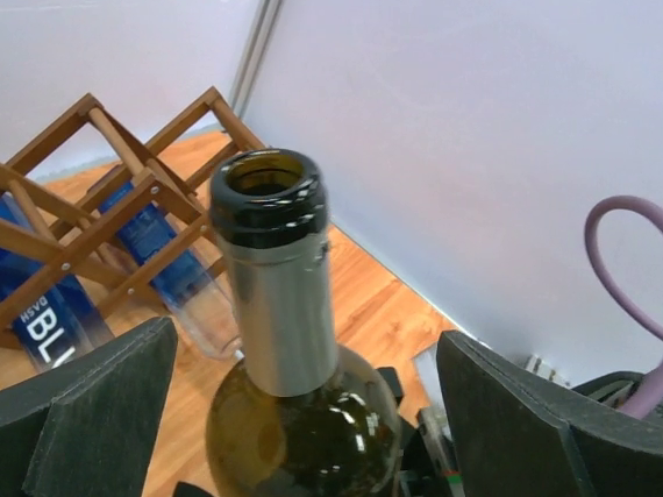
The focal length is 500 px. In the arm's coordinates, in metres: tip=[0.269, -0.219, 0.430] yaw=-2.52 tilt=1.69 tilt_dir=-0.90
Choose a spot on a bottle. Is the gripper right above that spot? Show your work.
Bottle: at (303, 424)
Spot straight below the gripper: (304, 334)
Gap right in the image: about 0.007 m
Gap up in the image: about -0.016 m
Image right, in the arm's axes = (cos(yaw), sin(yaw)) = (cos(-2.52), sin(-2.52)) = (-0.813, -0.582)
Image up, in the arm's axes = (-sin(yaw), cos(yaw)) = (0.582, -0.813)
Move = gap right * image right + gap up * image up = 0.007 * (-0.813, -0.582) + (-0.016) * (0.582, -0.813) = (-0.015, 0.009) m
Target = tip + move = (0.269, -0.219) + (-0.015, 0.009) = (0.254, -0.210) m
Length of the move = sqrt((-0.015)^2 + 0.009^2) = 0.017 m
Lined up (within 0.02 m)? 0.017 < 0.02, so yes
